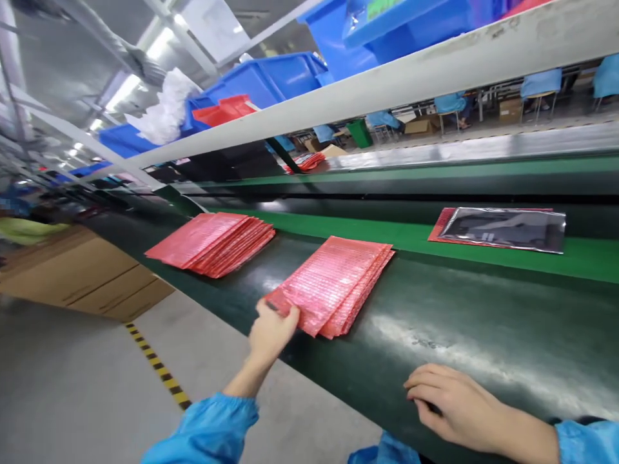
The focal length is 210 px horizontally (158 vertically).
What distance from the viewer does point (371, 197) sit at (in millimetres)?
918

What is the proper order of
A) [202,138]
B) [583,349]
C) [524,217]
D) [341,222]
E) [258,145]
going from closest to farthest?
[583,349]
[524,217]
[202,138]
[341,222]
[258,145]

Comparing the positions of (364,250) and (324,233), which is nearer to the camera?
(364,250)

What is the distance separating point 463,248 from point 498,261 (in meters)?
0.089

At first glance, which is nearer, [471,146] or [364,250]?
[364,250]

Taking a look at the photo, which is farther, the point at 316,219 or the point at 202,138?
the point at 316,219

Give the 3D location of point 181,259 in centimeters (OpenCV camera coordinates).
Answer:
(-40.1, 12.3, 92.6)

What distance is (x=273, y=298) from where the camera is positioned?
1.804 ft

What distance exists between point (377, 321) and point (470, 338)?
179 millimetres

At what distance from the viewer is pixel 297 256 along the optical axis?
787 mm

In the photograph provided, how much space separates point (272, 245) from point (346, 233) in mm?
303

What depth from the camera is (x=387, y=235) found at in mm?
616

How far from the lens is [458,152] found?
0.837 m

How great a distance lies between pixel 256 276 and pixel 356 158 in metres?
1.078

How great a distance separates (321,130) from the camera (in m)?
3.621

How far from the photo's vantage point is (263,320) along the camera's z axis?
46.5cm

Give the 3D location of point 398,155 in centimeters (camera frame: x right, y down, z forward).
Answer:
(47.1, -56.7, 110.1)

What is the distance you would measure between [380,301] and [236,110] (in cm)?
75.0

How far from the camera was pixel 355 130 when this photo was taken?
11.368 feet

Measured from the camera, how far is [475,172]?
70.8 centimetres

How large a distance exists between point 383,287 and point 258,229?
1.993 feet

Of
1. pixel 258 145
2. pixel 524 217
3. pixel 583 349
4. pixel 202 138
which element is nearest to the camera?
pixel 583 349

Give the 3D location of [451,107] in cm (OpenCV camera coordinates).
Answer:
(180.0, -222.6, 239.1)
